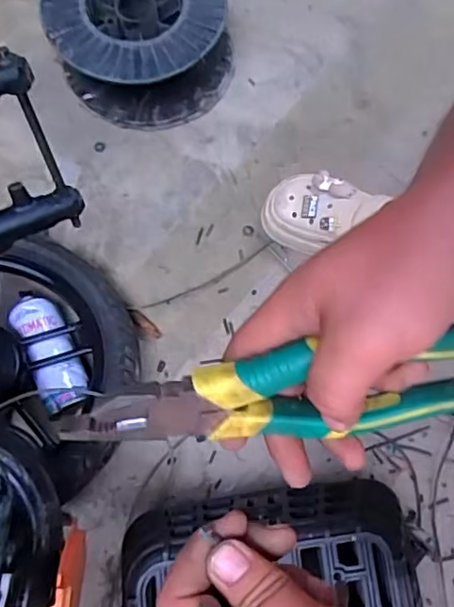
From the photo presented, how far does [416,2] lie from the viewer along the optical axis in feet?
3.708

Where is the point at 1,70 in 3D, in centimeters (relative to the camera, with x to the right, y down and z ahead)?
(-19.7, -20.6, 56.0)

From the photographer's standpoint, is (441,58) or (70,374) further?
(441,58)

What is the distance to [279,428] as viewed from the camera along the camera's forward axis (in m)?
0.263

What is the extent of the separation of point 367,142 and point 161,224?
36.4 cm

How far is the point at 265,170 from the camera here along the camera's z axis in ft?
3.059

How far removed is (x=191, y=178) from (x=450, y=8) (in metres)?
0.644

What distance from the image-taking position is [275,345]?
0.255 metres

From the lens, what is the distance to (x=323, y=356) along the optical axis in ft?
0.736

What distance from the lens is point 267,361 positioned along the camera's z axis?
252 mm

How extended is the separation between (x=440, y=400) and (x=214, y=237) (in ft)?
2.203

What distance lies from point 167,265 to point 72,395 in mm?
245

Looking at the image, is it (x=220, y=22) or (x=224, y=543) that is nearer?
(x=224, y=543)

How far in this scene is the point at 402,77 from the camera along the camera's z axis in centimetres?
102.8

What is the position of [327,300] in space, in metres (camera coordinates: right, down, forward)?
(0.040, -0.001, 0.224)

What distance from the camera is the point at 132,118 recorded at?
3.188 feet

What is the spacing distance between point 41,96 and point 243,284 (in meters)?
0.443

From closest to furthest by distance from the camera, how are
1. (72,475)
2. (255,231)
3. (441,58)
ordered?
(72,475)
(255,231)
(441,58)

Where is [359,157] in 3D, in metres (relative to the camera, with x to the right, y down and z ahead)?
(0.218, -0.234, 0.928)

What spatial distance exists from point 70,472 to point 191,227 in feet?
1.341

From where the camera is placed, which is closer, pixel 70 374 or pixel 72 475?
pixel 72 475

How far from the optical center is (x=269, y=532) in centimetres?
25.2

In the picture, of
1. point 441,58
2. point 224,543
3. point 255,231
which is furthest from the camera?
point 441,58
